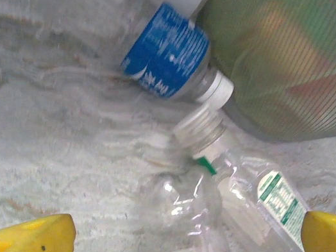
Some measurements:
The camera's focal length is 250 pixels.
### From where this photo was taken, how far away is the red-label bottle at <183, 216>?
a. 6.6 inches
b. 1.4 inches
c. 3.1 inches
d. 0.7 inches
a

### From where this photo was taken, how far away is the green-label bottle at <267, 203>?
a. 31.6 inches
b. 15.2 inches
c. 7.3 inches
c

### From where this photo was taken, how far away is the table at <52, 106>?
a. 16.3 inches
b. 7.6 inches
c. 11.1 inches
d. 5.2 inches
b

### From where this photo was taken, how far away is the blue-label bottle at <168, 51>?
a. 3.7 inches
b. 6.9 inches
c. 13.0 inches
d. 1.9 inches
b

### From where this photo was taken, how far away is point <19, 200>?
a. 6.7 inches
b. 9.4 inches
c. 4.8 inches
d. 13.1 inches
a

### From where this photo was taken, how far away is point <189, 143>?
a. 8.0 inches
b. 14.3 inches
a

